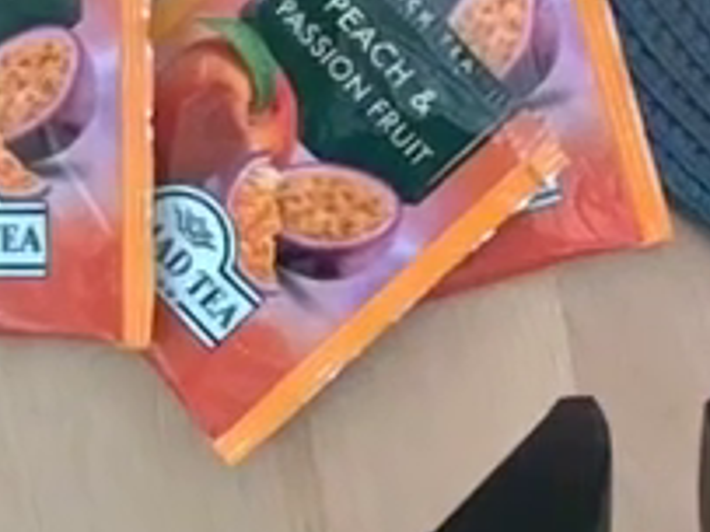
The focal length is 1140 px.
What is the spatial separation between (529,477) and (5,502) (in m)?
0.138

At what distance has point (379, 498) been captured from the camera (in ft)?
0.642

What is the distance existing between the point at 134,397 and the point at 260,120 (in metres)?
0.051

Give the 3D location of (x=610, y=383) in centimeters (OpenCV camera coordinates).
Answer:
(4.4, 2.0, 19.2)

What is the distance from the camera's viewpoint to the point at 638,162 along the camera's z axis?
0.600 feet

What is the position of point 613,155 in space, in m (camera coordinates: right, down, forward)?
(0.043, -0.018, 0.183)

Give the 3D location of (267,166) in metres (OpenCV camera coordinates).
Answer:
(-0.013, -0.016, 0.186)

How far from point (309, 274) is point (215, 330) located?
0.018 meters

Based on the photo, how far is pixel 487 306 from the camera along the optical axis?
0.193 m

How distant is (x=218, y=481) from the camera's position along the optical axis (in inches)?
7.78

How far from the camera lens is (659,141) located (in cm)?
18.8

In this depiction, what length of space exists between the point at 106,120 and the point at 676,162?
93mm

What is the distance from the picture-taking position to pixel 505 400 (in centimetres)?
19.4

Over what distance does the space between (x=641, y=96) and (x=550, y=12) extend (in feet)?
0.071

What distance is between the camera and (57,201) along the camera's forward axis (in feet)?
0.618

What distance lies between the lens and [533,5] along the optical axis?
0.601ft

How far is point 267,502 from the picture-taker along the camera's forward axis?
0.197 metres
